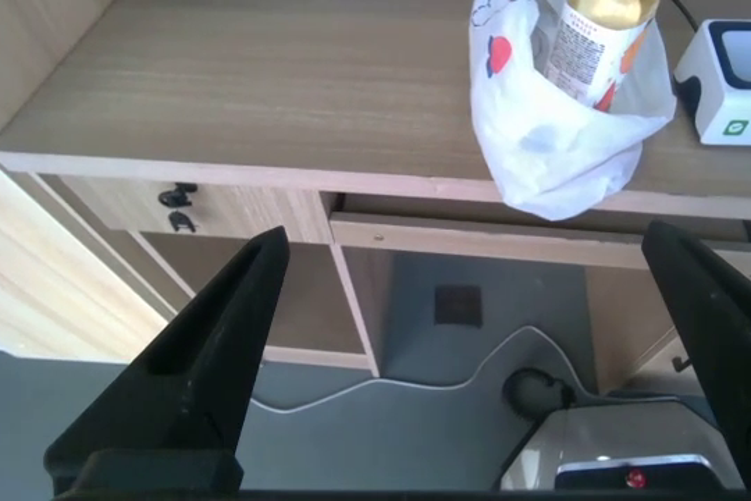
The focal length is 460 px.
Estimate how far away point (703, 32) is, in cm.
44.2
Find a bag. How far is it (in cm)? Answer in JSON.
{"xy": [562, 148], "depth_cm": 34.1}
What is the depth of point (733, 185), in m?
0.421
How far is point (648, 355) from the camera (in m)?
0.776
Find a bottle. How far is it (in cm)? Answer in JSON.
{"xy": [602, 29], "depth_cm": 34.4}
